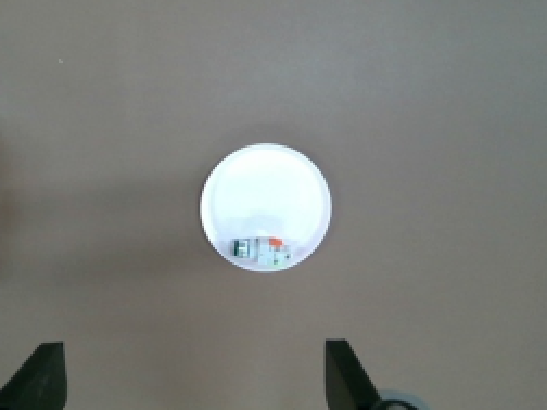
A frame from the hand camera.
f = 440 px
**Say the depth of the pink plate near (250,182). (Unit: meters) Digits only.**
0.638

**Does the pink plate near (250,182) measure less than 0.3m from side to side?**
yes

